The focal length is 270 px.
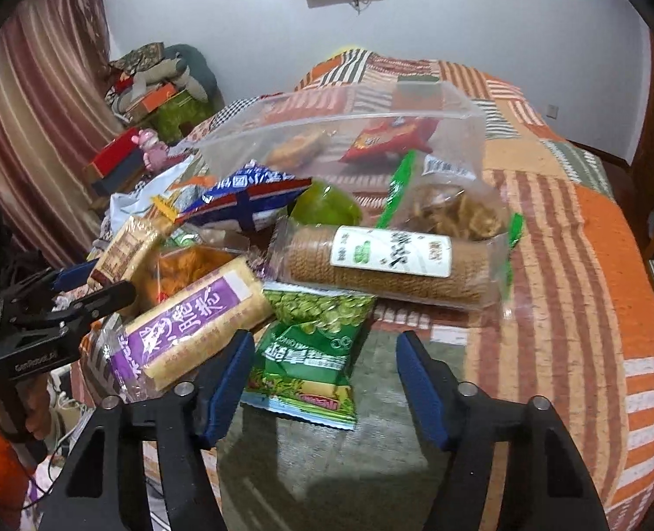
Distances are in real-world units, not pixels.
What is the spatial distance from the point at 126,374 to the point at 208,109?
1849 millimetres

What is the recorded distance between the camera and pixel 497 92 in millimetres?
440

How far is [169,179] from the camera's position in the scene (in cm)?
69.4

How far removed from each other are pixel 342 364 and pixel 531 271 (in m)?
0.137

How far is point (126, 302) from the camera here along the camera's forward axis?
14.7 centimetres

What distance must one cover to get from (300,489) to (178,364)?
89 millimetres

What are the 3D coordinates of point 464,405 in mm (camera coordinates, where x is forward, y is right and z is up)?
(63, 40, -40)

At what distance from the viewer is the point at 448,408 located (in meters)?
0.064

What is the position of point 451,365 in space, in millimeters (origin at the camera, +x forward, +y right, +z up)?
(118, 62, -49)

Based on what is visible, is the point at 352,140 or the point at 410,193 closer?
the point at 410,193

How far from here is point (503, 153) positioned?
23.3 cm

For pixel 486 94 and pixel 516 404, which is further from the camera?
pixel 486 94

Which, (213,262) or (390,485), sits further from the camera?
(213,262)

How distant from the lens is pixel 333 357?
0.374 feet

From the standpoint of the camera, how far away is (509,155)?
0.740 ft

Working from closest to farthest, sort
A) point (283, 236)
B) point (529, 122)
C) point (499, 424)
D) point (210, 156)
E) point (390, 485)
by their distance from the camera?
1. point (499, 424)
2. point (390, 485)
3. point (283, 236)
4. point (210, 156)
5. point (529, 122)

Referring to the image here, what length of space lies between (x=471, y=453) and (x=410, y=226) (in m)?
0.127

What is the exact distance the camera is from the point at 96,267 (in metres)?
0.153

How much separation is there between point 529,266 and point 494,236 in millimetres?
38

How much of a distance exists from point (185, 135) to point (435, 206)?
1400 mm

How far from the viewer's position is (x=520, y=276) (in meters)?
0.141

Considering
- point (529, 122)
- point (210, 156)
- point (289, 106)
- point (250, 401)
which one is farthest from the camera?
point (529, 122)

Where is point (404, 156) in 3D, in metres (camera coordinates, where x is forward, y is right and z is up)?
(0.192, 0.060, 0.085)
